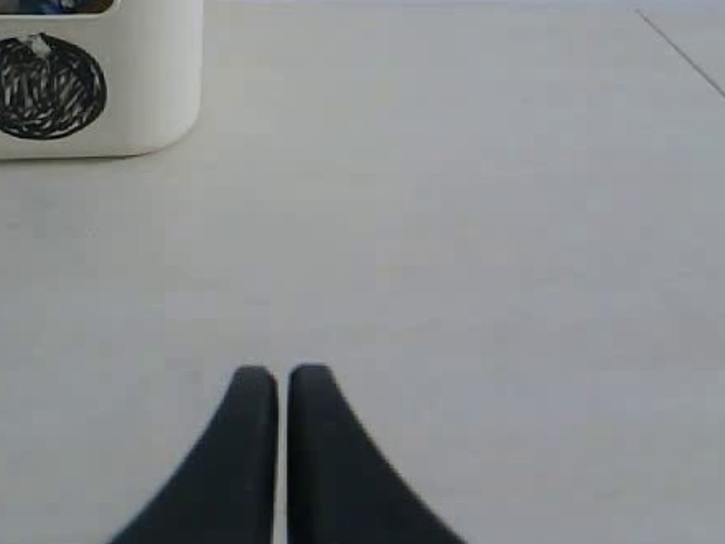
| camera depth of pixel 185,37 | 0.431 m. |
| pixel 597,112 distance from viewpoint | 0.543 m. |
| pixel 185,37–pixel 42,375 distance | 0.201 m. |
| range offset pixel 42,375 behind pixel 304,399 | 0.227 m. |
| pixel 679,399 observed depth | 0.357 m. |
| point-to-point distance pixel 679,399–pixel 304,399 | 0.289 m. |
